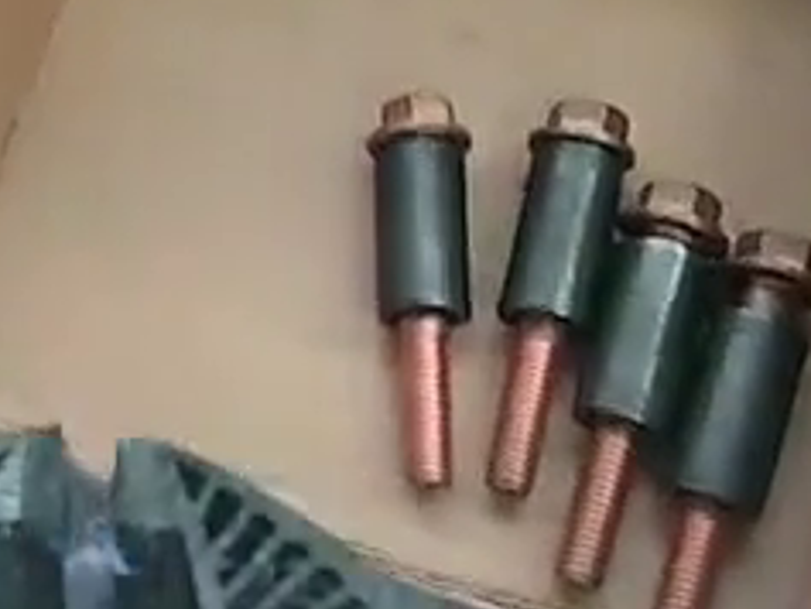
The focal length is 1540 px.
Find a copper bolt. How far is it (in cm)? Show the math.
Pixel: (607, 473)
Edges: (575, 589), (618, 424)
Size in the image = sqrt((618 - 575)^2 + (589 - 424)^2) = 171 px
Actual size ≈ 3.1 cm
Depth = focal length * actual size / size in the image = 1540 * 3.1 / 171 = 27.9 cm
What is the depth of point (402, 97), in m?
0.316
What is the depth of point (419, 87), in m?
0.334
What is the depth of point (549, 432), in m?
0.298
